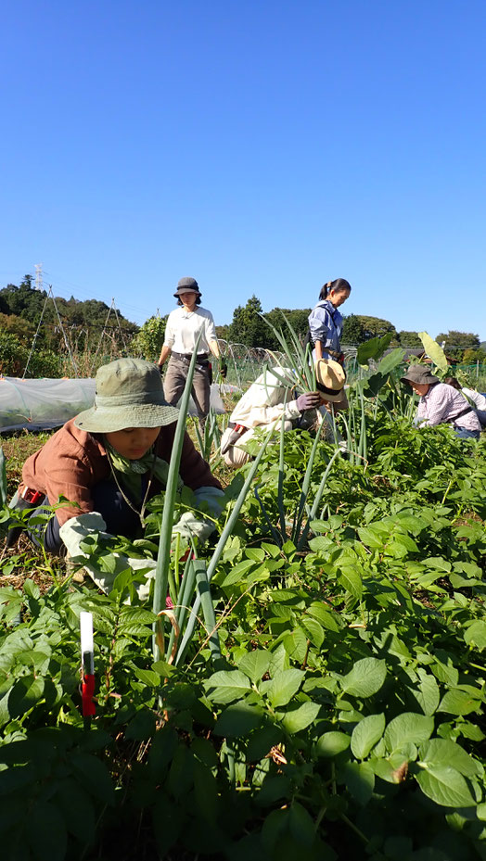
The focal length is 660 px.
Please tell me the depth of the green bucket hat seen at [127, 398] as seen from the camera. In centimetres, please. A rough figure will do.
It's roughly 220 cm from the lens.
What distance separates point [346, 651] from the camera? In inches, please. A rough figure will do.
It's 54 in away.
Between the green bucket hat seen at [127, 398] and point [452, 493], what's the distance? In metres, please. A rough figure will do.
About 1.24 m.
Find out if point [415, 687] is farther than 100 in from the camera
No.
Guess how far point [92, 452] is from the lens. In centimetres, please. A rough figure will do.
Approximately 233 cm.
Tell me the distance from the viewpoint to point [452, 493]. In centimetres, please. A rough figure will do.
Around 247 cm.
